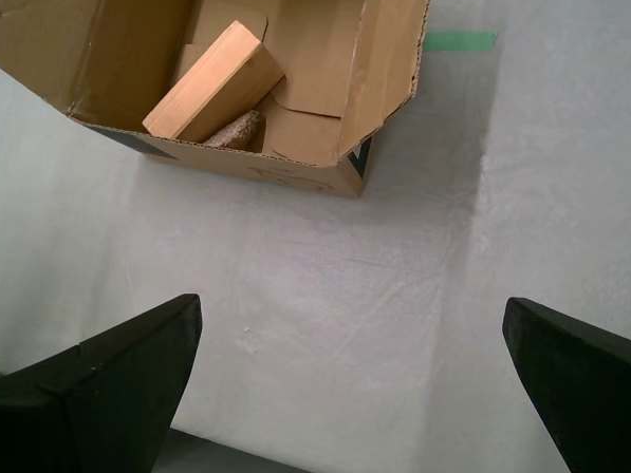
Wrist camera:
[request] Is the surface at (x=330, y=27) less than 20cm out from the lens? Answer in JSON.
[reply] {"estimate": false}
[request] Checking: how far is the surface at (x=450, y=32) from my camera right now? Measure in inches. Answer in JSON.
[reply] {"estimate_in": 13.0}
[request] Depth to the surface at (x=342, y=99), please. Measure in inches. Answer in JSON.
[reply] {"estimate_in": 13.7}
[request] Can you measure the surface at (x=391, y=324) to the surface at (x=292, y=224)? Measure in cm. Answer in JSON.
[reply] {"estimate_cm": 11.5}
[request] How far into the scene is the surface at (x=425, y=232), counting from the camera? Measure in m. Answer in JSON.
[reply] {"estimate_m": 0.318}
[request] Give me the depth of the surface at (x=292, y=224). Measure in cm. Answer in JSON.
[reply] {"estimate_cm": 34.6}
